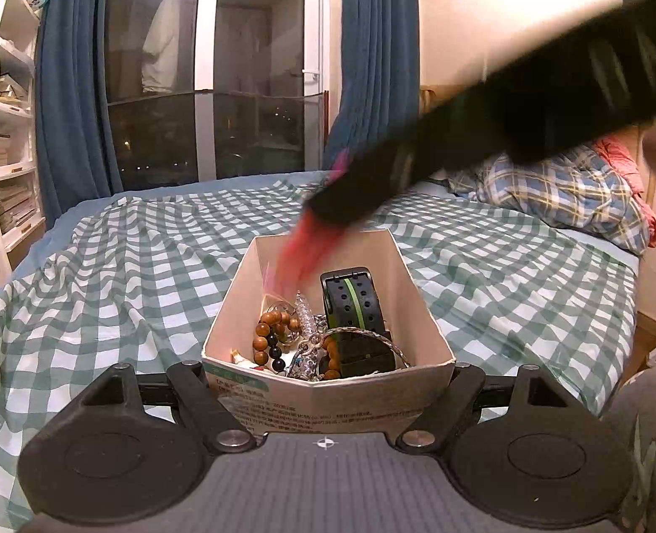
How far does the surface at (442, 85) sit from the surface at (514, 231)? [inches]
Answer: 54.9
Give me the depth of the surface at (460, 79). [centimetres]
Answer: 154.4
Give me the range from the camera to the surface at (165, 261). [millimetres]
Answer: 534
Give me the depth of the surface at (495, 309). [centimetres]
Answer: 38.6
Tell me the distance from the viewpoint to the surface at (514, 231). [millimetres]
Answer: 770
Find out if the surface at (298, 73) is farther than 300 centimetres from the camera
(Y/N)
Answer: N
